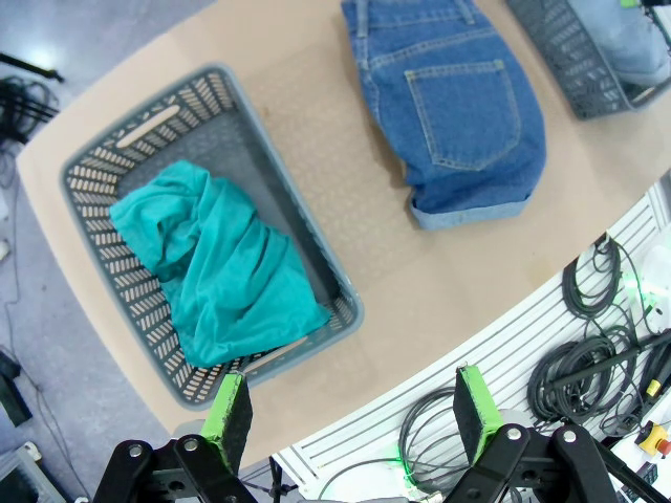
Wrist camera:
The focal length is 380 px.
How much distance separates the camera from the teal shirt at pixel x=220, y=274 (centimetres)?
Estimated at 38.1 centimetres.

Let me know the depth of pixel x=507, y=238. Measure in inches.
The camera is 19.7 inches from pixel x=507, y=238.

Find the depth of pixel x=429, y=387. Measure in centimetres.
Looks like 66.0 centimetres.

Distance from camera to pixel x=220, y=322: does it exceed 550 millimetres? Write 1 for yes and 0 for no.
0

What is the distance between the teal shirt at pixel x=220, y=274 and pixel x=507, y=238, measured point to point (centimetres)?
I'd say 38.3 centimetres.

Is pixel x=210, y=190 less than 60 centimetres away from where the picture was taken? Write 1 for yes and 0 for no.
1

